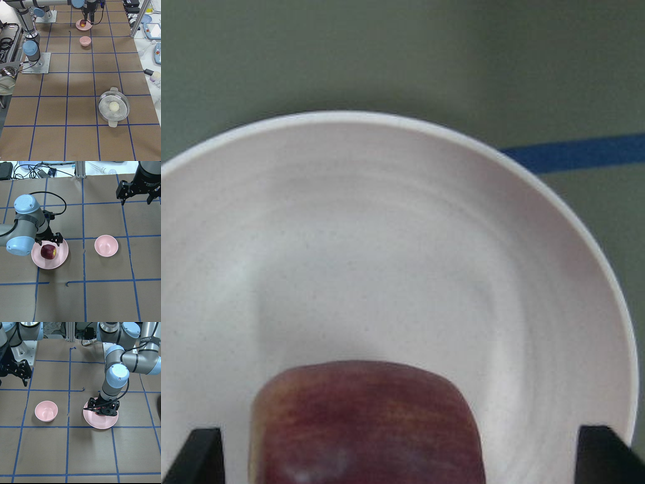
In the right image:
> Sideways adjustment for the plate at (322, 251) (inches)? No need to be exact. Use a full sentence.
With respect to the gripper tips, the lateral displacement of the plate at (322, 251) is 1 in left.
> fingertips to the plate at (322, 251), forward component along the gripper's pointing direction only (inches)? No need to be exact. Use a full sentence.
The approach depth from the fingertips to the plate at (322, 251) is about 2 in.
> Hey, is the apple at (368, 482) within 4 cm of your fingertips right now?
Yes.
